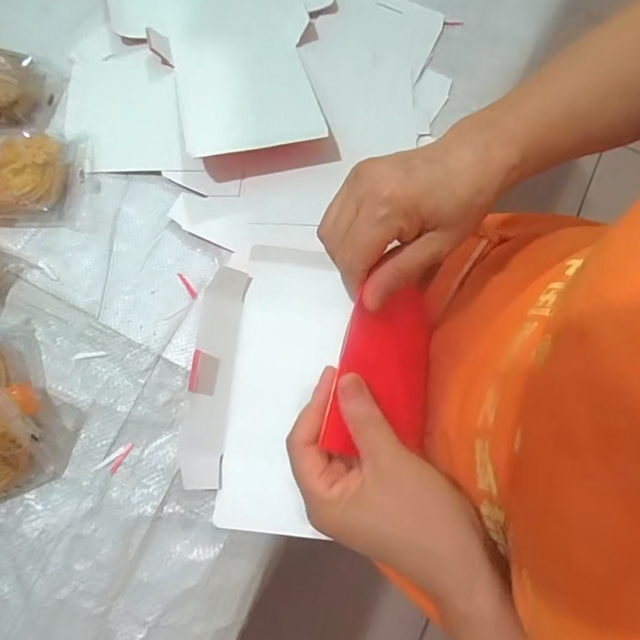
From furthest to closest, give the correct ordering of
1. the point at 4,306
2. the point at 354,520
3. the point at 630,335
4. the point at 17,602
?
the point at 4,306
the point at 17,602
the point at 354,520
the point at 630,335

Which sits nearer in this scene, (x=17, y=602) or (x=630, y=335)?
(x=630, y=335)

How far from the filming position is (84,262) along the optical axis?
1.319ft

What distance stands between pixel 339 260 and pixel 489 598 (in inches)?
7.62

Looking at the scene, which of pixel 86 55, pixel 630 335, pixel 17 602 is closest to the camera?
pixel 630 335

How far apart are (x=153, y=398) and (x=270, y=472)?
0.117m

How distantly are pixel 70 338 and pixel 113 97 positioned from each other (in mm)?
243

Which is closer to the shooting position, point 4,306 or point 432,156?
point 432,156

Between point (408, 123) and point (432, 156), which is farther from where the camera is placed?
point (408, 123)

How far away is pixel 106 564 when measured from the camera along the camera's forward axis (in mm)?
350

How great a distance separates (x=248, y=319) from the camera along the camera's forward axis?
402 mm

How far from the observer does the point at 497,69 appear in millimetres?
483

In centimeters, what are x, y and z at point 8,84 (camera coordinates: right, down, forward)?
(-29.1, -22.0, 40.2)

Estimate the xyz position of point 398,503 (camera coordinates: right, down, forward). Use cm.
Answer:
(4.0, 9.5, 24.1)

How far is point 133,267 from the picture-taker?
403mm

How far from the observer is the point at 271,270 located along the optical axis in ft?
1.315

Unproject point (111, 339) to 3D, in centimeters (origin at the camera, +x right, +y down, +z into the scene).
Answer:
(-18.3, 1.6, 38.7)

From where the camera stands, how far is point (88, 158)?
0.422 m

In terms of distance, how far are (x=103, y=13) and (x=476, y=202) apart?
44.8 cm

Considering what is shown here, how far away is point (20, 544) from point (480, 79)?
0.607m

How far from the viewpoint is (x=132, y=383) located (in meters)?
0.382

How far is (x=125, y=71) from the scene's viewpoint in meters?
0.441

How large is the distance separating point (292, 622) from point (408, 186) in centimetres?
109.9
